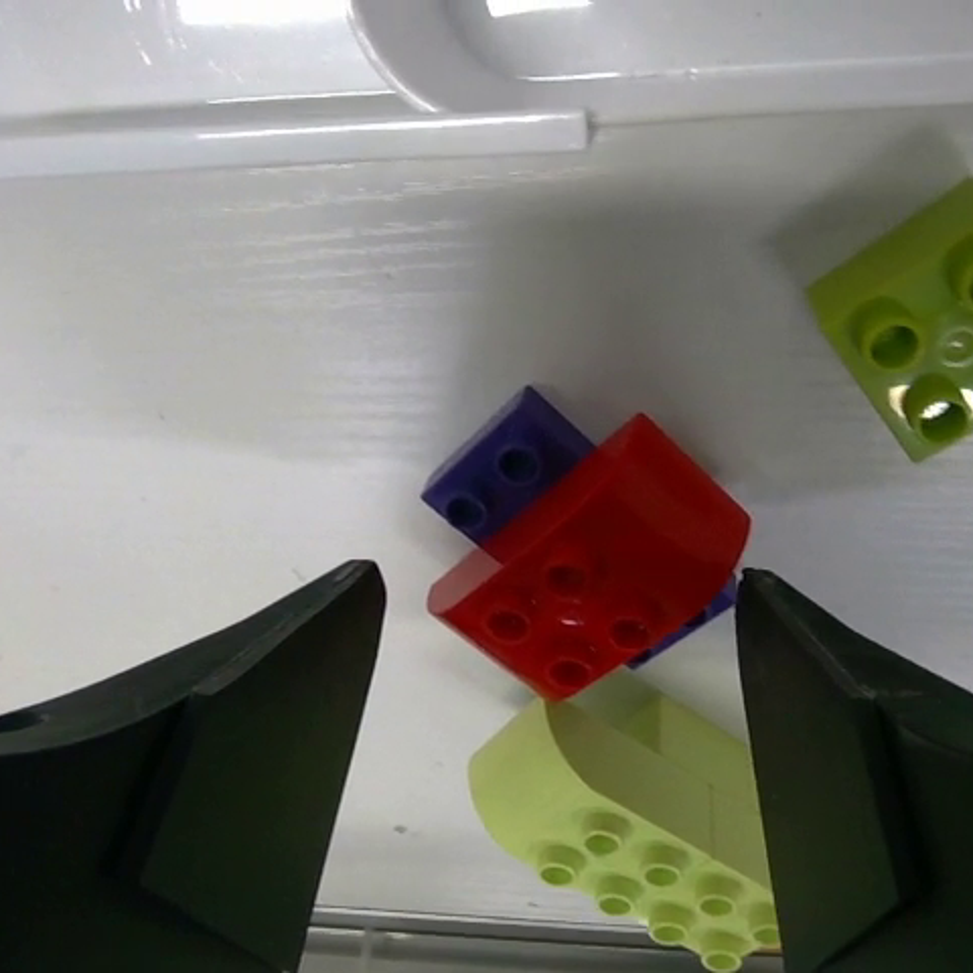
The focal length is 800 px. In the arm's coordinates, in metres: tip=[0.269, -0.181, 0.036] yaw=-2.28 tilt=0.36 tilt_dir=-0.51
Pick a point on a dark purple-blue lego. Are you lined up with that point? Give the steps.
Dark purple-blue lego: at (526, 446)
Where the gripper would land: (549, 582)
Error right in the picture ≈ -0.005 m
Error up in the picture ≈ 0.022 m
Picture right, in the arm's axes = (cos(yaw), sin(yaw)) = (cos(-2.28), sin(-2.28)) = (-0.651, -0.759)
Picture up, in the arm's axes = (-sin(yaw), cos(yaw)) = (0.759, -0.651)
Move = error right × picture right + error up × picture up = -0.005 × (-0.651, -0.759) + 0.022 × (0.759, -0.651) = (0.020, -0.011) m
New position = tip + move = (0.269, -0.181) + (0.020, -0.011) = (0.289, -0.192) m
Distance to move = √(0.020² + (-0.011)²) = 0.023 m
Lined up (within 0.02 m)? 0.023 ≥ 0.02, so no
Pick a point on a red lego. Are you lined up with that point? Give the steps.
Red lego: at (596, 572)
Where the gripper would land: (549, 582)
Error right in the picture ≈ 0.009 m
Error up in the picture ≈ 0.006 m
Picture right, in the arm's axes = (cos(yaw), sin(yaw)) = (cos(-2.28), sin(-2.28)) = (-0.651, -0.759)
Picture up, in the arm's axes = (-sin(yaw), cos(yaw)) = (0.759, -0.651)
Move = error right × picture right + error up × picture up = 0.009 × (-0.651, -0.759) + 0.006 × (0.759, -0.651) = (-0.001, -0.011) m
New position = tip + move = (0.269, -0.181) + (-0.001, -0.011) = (0.268, -0.192) m
Distance to move = √((-0.001)² + (-0.011)²) = 0.011 m
Lined up (within 0.02 m)? 0.011 < 0.02, so yes
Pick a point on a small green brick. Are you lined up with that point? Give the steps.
Small green brick: at (949, 319)
Where the gripper would land: (549, 582)
Error right in the picture ≈ 0.063 m
Error up in the picture ≈ 0.051 m
Picture right, in the arm's axes = (cos(yaw), sin(yaw)) = (cos(-2.28), sin(-2.28)) = (-0.651, -0.759)
Picture up, in the arm's axes = (-sin(yaw), cos(yaw)) = (0.759, -0.651)
Move = error right × picture right + error up × picture up = 0.063 × (-0.651, -0.759) + 0.051 × (0.759, -0.651) = (-0.002, -0.081) m
New position = tip + move = (0.269, -0.181) + (-0.002, -0.081) = (0.267, -0.262) m
Distance to move = √((-0.002)² + (-0.081)²) = 0.081 m
Lined up (within 0.02 m)? 0.081 ≥ 0.02, so no
